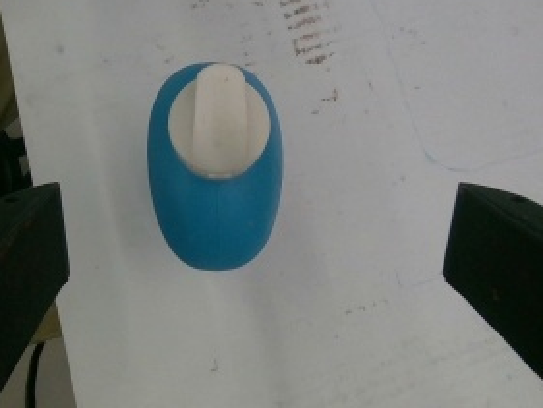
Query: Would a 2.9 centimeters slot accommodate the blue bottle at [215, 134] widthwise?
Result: no
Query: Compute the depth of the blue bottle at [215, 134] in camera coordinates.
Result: It's about 12.9 centimeters away.
